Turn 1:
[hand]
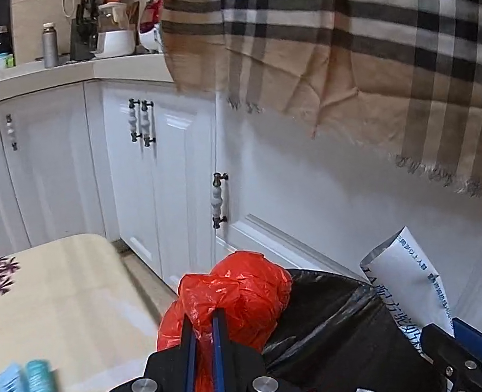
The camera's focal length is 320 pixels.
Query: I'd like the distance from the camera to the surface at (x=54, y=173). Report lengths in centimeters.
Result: Approx. 94.1 cm
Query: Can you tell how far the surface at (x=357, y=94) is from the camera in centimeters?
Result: Approx. 32.6 cm
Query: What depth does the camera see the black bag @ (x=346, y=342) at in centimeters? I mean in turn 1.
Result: Approx. 35.4 cm
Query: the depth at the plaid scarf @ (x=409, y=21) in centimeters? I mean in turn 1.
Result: Approx. 25.2 cm
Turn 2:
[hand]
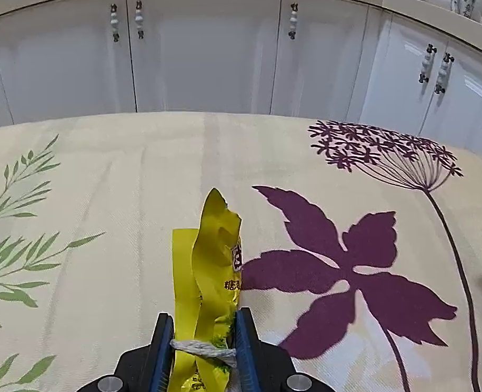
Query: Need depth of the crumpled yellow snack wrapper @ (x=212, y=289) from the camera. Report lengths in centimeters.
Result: Approx. 10.5 cm
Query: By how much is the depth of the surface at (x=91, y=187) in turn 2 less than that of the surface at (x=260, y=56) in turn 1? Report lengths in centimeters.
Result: 20.1 cm
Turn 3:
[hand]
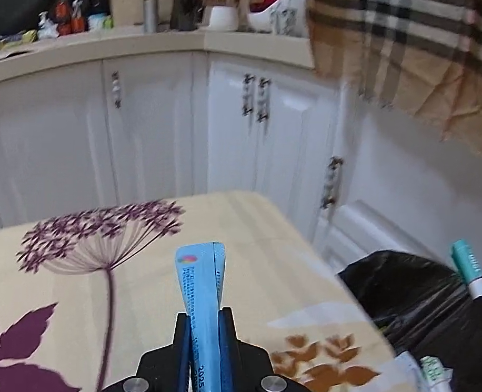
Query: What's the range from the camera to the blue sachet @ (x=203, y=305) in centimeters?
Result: Approx. 11.4 cm
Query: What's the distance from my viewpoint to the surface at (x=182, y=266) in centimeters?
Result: Approx. 13.9 cm
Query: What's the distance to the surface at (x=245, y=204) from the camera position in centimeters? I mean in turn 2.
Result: Approx. 19.9 cm
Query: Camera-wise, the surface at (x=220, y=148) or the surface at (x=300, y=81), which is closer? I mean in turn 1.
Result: The surface at (x=300, y=81)
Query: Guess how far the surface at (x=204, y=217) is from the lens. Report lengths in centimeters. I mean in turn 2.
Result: Approx. 10.6 cm
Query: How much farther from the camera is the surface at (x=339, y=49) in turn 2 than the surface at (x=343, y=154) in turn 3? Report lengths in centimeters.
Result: 32.7 cm
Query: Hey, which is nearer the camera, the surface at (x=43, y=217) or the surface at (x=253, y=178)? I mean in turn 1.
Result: The surface at (x=253, y=178)
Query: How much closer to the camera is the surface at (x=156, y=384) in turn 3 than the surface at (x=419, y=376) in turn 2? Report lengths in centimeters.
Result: 4.6 cm
